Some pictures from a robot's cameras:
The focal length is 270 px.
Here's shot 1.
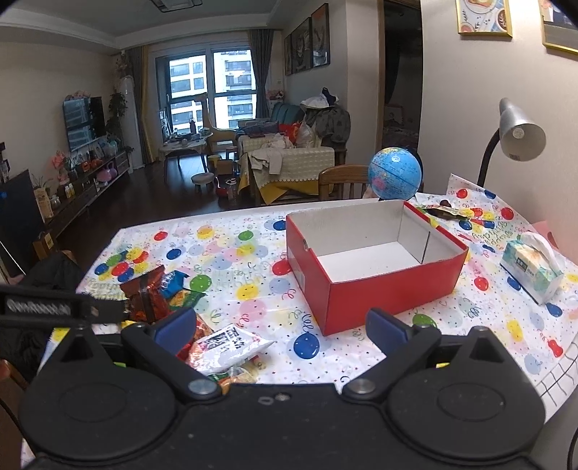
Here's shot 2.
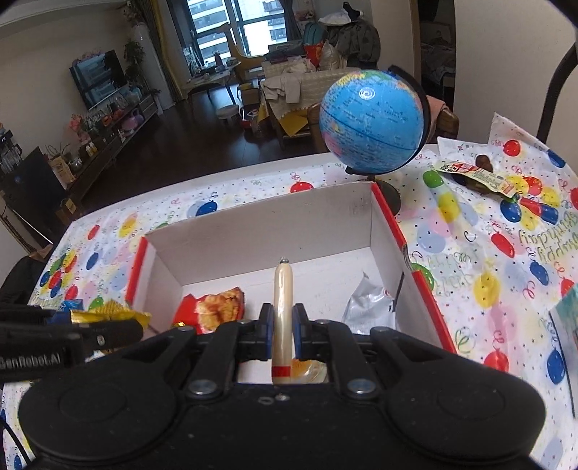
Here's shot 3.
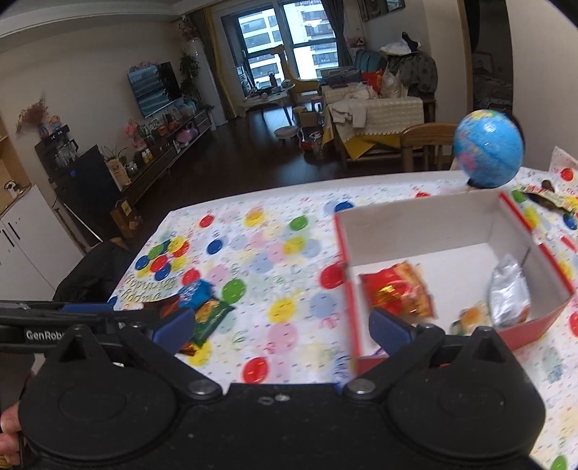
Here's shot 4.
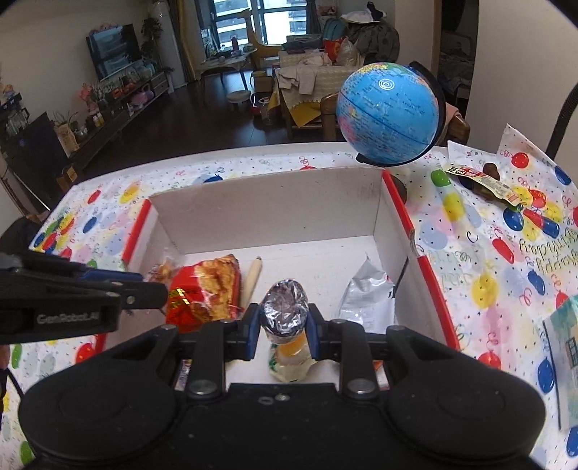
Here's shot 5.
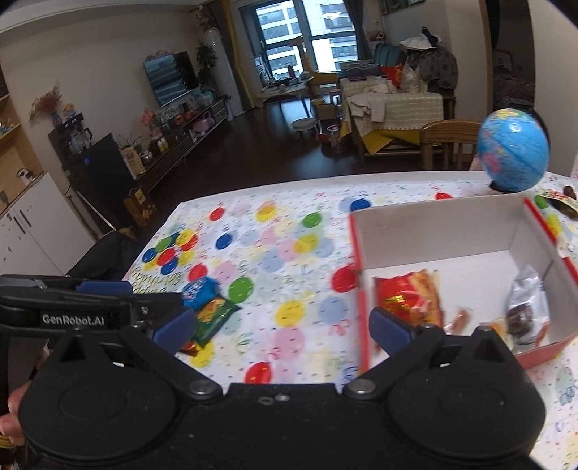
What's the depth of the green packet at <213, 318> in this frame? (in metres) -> About 0.39 meters
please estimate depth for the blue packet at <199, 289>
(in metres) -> About 0.40 meters
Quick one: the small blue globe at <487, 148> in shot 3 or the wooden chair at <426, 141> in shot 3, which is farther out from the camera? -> The wooden chair
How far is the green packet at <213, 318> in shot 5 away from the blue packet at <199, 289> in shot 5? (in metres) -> About 0.05 meters
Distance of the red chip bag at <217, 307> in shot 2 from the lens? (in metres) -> About 0.27 meters
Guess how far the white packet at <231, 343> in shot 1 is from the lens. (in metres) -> About 0.34 meters
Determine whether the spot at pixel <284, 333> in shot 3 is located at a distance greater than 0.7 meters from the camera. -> No
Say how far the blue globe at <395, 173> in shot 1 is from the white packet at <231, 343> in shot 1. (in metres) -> About 0.50 meters
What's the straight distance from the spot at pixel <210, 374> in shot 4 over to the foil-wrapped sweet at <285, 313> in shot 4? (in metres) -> About 0.07 meters
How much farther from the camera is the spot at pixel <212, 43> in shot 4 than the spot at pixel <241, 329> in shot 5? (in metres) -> 3.30 meters
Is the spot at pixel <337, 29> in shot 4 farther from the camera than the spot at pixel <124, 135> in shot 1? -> No
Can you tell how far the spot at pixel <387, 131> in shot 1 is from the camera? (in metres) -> About 3.72 meters
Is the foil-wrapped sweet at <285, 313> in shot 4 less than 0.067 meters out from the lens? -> No
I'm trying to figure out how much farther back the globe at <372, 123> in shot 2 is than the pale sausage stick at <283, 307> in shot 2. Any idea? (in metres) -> About 0.13 meters
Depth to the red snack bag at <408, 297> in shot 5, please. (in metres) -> About 0.28 meters
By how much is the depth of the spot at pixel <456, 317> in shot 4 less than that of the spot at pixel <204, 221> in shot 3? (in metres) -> 0.39 meters
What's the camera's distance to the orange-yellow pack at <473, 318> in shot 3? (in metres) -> About 0.27 meters
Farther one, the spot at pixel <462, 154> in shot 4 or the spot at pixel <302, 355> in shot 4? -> The spot at pixel <462, 154> in shot 4
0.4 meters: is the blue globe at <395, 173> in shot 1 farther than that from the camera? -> Yes
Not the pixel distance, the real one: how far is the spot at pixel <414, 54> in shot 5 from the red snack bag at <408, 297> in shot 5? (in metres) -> About 2.19 meters
